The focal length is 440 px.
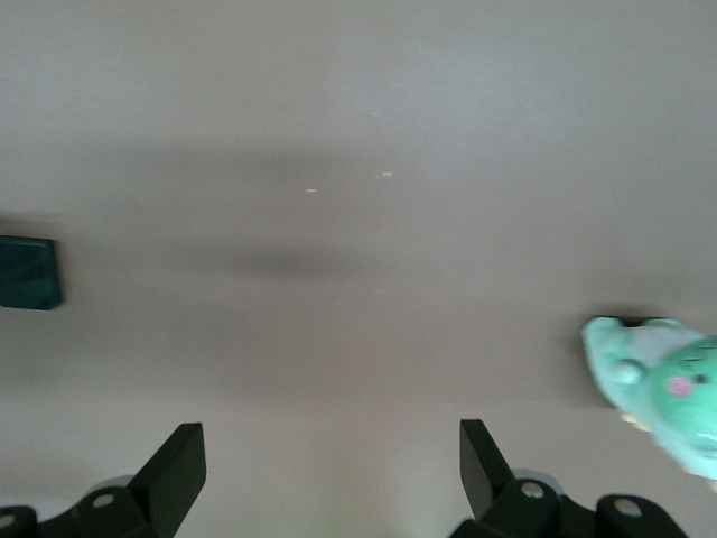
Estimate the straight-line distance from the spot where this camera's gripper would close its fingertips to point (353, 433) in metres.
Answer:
0.434

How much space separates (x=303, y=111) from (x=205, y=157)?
11.6cm

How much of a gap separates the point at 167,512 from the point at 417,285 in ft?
1.310

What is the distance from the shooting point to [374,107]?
43.8 centimetres

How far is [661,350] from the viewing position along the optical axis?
1.332 feet

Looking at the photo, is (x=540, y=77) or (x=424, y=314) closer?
(x=540, y=77)

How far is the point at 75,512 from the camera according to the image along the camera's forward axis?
0.100m

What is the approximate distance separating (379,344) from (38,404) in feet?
1.533

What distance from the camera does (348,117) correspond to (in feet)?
1.450

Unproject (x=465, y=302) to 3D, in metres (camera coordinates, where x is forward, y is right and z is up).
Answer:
(0.503, 0.121, -0.036)

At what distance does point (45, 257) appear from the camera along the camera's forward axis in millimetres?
486

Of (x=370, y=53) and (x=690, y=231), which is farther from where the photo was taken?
(x=690, y=231)

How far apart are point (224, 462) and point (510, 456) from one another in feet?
1.270

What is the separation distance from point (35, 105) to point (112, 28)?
0.395ft

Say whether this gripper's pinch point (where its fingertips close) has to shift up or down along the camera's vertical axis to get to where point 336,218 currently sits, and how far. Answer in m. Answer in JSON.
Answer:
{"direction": "up", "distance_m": 0.118}

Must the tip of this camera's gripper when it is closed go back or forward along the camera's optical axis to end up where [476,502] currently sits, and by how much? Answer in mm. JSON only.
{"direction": "back", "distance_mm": 38}

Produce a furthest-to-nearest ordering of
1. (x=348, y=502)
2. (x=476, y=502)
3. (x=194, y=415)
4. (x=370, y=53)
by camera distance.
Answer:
(x=348, y=502) > (x=194, y=415) > (x=370, y=53) > (x=476, y=502)

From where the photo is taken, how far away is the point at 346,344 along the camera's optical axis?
527 mm

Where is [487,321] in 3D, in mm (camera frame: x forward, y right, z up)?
(509, 148, -59)

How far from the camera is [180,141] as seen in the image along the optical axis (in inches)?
18.01

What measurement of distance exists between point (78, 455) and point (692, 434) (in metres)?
0.727

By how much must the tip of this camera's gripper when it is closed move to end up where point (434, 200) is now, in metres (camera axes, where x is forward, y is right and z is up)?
(0.302, 0.089, 0.136)

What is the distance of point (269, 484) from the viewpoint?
1.986 ft

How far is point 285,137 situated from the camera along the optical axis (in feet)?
1.481

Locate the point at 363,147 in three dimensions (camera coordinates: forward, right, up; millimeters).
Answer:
(451, 2, 128)

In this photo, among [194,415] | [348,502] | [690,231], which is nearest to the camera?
[690,231]
